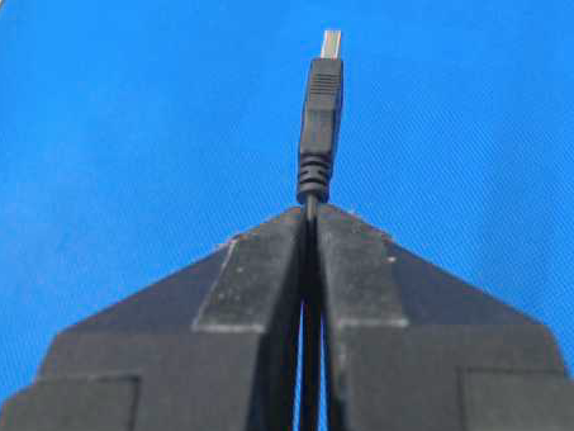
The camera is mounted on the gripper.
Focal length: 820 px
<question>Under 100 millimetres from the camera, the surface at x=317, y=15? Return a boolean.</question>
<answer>false</answer>
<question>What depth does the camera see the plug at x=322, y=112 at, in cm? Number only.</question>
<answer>15.4</answer>
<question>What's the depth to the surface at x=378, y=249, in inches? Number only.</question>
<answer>5.0</answer>
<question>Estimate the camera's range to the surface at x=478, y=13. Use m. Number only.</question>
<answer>0.285</answer>
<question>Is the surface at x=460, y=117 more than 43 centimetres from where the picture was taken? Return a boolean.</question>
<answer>false</answer>
